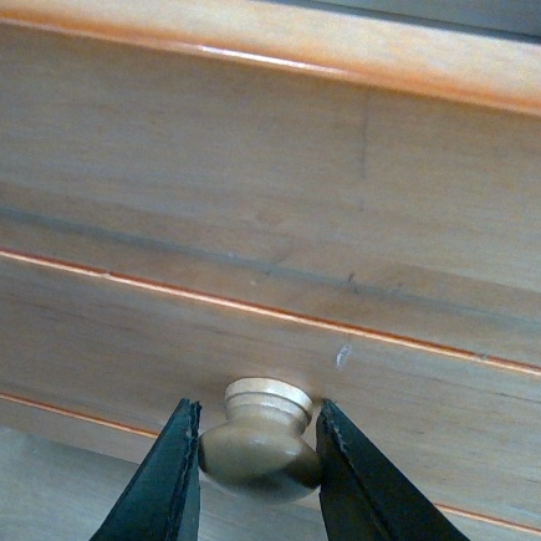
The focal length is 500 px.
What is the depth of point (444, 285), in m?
0.068
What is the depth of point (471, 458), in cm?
10.3
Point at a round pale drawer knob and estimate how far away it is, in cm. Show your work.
Pixel: (266, 449)
Edges: (260, 377), (260, 499)
Span in the image = 499 − 377 = 122 px
True span ≈ 2.2 cm
Distance from the camera = focal length × true span / span in the image = 500 × 2.2 / 122 = 9.0 cm
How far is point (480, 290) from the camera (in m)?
0.067
